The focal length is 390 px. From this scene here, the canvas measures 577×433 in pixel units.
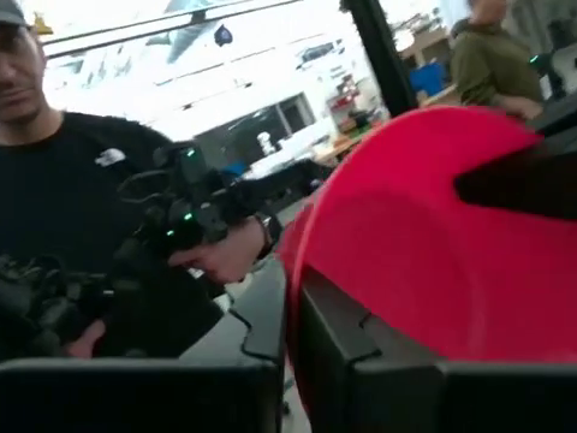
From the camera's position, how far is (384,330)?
7.0cm

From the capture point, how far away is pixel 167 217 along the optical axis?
57.4 cm

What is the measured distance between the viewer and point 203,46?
4295mm

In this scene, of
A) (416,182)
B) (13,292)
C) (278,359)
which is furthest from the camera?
(13,292)

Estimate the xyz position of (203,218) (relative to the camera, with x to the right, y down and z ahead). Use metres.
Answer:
(-0.123, 0.003, 0.556)

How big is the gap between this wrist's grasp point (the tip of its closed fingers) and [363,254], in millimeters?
49

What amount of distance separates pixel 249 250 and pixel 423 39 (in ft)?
15.722

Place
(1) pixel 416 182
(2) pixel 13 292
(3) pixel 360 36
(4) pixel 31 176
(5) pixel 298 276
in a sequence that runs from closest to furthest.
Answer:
1. (5) pixel 298 276
2. (1) pixel 416 182
3. (2) pixel 13 292
4. (3) pixel 360 36
5. (4) pixel 31 176

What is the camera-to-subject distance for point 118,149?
718mm

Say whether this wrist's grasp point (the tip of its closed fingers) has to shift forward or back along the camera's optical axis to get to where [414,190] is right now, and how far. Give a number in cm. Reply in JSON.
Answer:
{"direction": "forward", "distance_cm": 4.9}

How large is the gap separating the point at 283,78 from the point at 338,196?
4.622 metres

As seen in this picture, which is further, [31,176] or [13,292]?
[31,176]

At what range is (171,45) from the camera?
4218 mm

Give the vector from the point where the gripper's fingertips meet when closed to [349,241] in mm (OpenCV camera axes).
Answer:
(21, -9, 36)

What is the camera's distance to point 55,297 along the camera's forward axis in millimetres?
495

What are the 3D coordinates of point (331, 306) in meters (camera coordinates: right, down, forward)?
(0.008, 0.018, 0.079)

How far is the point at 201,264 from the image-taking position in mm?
615

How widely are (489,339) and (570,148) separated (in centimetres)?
7.6

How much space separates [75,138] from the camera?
27.21 inches

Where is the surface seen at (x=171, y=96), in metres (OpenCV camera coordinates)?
(-1.317, -1.338, 4.260)

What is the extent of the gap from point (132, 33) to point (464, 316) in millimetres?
3269

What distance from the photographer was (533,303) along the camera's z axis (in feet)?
0.515

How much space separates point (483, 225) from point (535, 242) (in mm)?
19

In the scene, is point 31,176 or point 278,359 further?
point 31,176

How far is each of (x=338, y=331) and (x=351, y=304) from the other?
0.011 meters

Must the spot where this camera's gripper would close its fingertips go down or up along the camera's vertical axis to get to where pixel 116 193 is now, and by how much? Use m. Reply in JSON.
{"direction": "up", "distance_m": 0.061}

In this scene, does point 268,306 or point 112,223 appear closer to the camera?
point 268,306
